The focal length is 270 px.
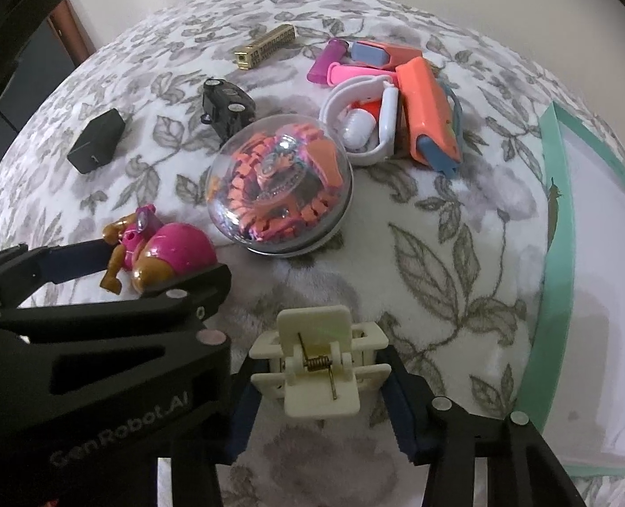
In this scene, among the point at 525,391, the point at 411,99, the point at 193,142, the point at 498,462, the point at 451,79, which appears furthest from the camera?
the point at 451,79

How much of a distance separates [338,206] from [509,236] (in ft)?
0.358

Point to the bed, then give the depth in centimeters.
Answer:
[426, 242], 13.5 centimeters

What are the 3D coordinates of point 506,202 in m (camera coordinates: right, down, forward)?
(0.125, -0.037, 0.143)

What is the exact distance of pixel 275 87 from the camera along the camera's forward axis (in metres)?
0.189

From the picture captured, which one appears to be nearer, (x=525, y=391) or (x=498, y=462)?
(x=498, y=462)

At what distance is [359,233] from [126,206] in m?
0.155

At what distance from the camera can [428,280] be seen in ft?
0.418

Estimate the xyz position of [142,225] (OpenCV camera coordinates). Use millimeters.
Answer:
(-84, -16, 117)

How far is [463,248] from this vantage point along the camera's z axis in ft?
0.436

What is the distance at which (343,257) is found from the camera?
134mm

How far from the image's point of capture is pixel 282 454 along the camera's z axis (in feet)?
0.327

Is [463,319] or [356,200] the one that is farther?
[356,200]

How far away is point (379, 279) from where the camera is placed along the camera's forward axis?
12.9 cm

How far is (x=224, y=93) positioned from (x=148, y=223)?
0.095 meters

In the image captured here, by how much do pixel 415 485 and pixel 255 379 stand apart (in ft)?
0.323

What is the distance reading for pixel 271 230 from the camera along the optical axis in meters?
0.115

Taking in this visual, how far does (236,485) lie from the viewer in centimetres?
9.3
